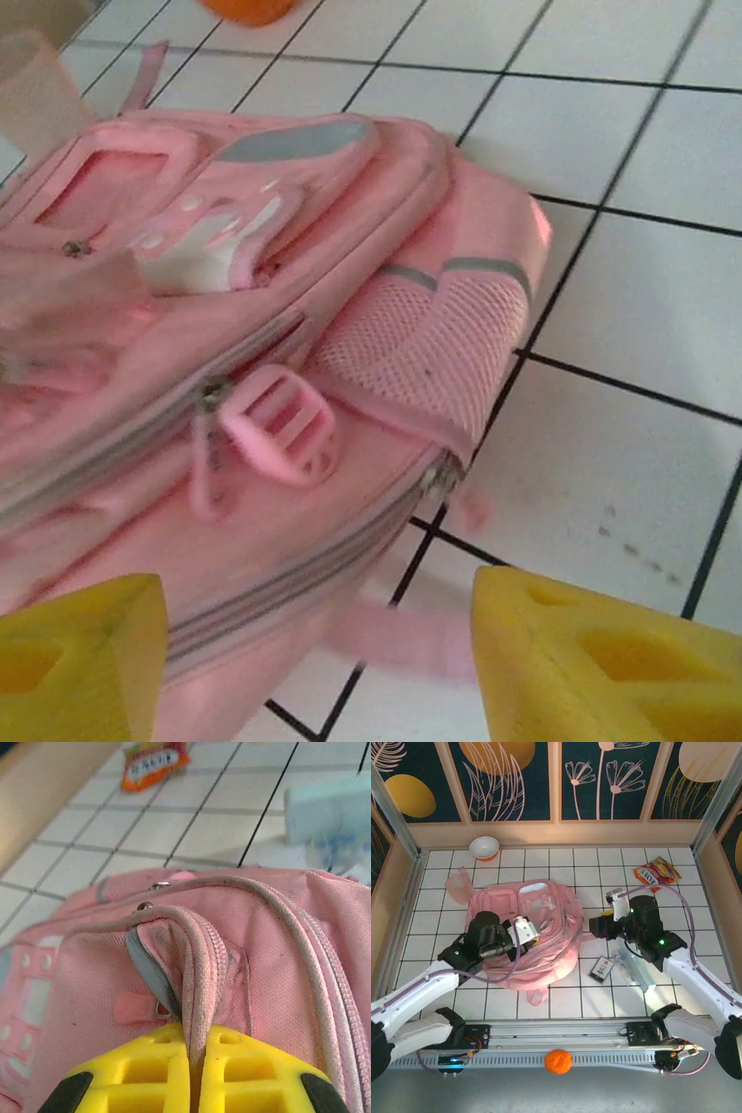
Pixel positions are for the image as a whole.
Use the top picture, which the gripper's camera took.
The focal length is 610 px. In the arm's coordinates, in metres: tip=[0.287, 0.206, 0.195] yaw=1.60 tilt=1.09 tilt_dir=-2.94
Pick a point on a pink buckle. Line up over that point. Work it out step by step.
Pink buckle: pixel (279, 426)
Where the gripper would land: (461, 717)
Gap right in the image ≈ -0.031 m
Gap up in the image ≈ 0.072 m
Image right, in the arm's axes = (cos(yaw), sin(yaw)) = (cos(1.60), sin(1.60)) = (-0.029, 1.000)
Image up, in the arm's axes = (-sin(yaw), cos(yaw)) = (-1.000, -0.029)
Move = gap right × image right + gap up × image up = -0.031 × (-0.029, 1.000) + 0.072 × (-1.000, -0.029) = (-0.071, -0.033) m
Target = tip + move = (0.287, 0.206) + (-0.071, -0.033) = (0.216, 0.173) m
Distance to move = √((-0.071)² + (-0.033)²) = 0.078 m
Lined up already (within 0.02 m)? 0.078 ≥ 0.02, so no
